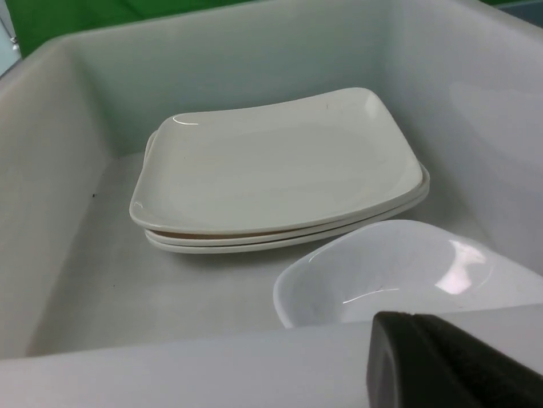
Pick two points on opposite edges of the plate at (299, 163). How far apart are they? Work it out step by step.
Real size ~ 23.8 cm
Edges: (136, 187), (408, 145)
Apparent size = sqrt((408 - 136)**2 + (187 - 145)**2) = 275 px
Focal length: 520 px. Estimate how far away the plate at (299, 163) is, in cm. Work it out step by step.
Distance from the camera = focal length * real size / apparent size = 520 * 23.8 / 275 = 45.0 cm
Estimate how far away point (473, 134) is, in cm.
38.9
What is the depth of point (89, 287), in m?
0.409
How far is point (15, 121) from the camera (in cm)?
40.6
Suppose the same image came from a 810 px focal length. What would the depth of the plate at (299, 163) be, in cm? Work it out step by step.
Distance from the camera = focal length * real size / apparent size = 810 * 23.8 / 275 = 70.1 cm
